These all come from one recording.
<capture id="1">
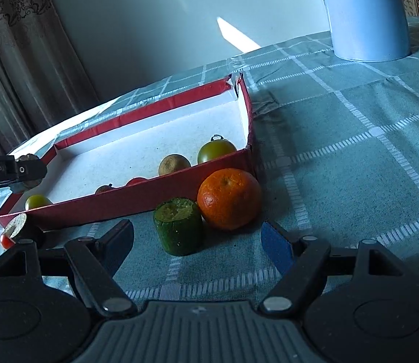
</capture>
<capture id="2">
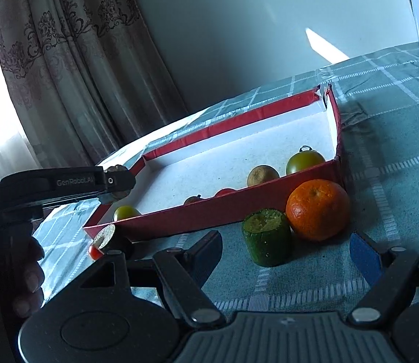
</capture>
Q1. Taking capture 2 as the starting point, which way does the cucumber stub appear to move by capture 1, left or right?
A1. Left.

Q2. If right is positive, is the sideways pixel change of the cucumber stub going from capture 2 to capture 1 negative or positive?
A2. Negative.

